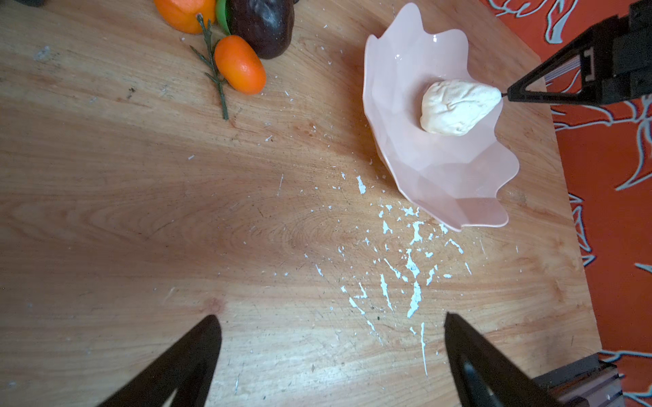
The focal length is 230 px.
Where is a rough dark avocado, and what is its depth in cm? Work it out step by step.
Pixel: (261, 20)
Opposite edges: (229, 29), (292, 29)
Apparent span = 292 − 229 = 63 px
True span ≈ 5.3 cm
Distance from the camera = focal length × true span / apparent span = 230 × 5.3 / 63 = 19.3 cm
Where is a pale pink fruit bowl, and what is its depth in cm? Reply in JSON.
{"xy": [451, 173], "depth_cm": 32.1}
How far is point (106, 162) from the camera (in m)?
0.16
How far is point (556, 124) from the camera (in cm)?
66.9
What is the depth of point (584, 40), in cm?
20.8
